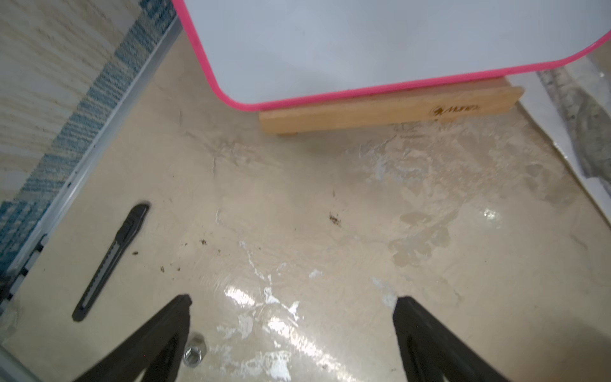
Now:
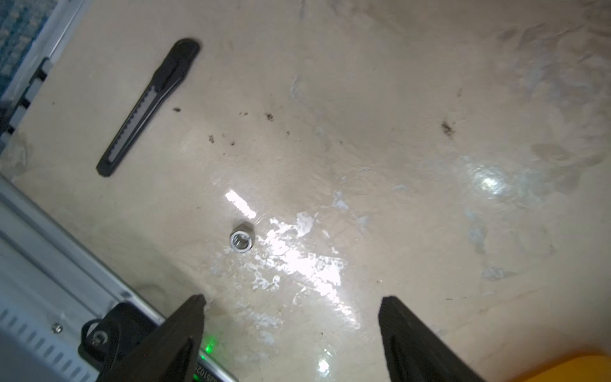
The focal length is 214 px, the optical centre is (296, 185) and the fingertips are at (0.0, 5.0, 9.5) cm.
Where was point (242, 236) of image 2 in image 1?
[193, 350]
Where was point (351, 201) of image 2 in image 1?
[279, 294]
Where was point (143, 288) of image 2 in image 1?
out of view
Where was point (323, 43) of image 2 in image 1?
[232, 184]
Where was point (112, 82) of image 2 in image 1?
[88, 244]
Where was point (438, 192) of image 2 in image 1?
[345, 270]
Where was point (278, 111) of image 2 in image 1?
[209, 236]
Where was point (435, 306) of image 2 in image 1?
[383, 380]
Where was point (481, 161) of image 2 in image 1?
[369, 237]
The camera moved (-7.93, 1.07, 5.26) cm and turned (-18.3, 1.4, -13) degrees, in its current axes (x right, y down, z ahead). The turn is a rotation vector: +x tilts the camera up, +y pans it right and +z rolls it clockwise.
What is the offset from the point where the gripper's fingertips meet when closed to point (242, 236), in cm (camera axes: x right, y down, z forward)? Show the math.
In image 1: (193, 350)
Lens distortion: small
Without the rotation = (193, 350) rotated by (18.3, -1.4, 13) degrees = (180, 239)
Shift in x = 180 - 242 = -62 px
Pixels from centre = 180 - 296 = -116 px
Depth = (focal length * move right - pixels from centre * move ahead) / shift = (214 * (-7.93) - (-116) * 5.26) / (-62) = (-1697.02 - (-610.16)) / (-62) = -1086.86 / (-62) = 17.5 cm
Right of the camera: about -4.4 cm
Down from the camera: about 3.9 cm
From the fingertips = (right, down, depth) - fingertips = (-4.4, 3.9, 17.5) - (0.0, 5.0, 9.5) = (-4.4, -1.1, 8.0) cm
Is that point where the fingertips would close? no
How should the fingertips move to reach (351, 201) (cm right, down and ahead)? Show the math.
In image 1: (279, 294)
Lens distortion: small
Without the rotation = (279, 294) rotated by (18.3, -1.4, 13) degrees = (261, 212)
Shift in x = 261 - 351 = -90 px
Pixels from centre = 261 - 296 = -35 px
Depth = (focal length * move right - pixels from centre * move ahead) / shift = (214 * (-7.93) - (-35) * 5.26) / (-90) = (-1697.02 - (-184.1)) / (-90) = -1512.92 / (-90) = 16.8 cm
Right of the camera = (x - centre x) * depth / focal length = (351 - 296) * 16.8 / 214 = 4.3 cm
Down from the camera = (y - centre y) * depth / focal length = (201 - 185) * 16.8 / 214 = 1.3 cm
From the fingertips = (right, down, depth) - fingertips = (4.3, 1.3, 16.8) - (0.0, 5.0, 9.5) = (4.3, -3.7, 7.3) cm
Is that point where the fingertips would close? no
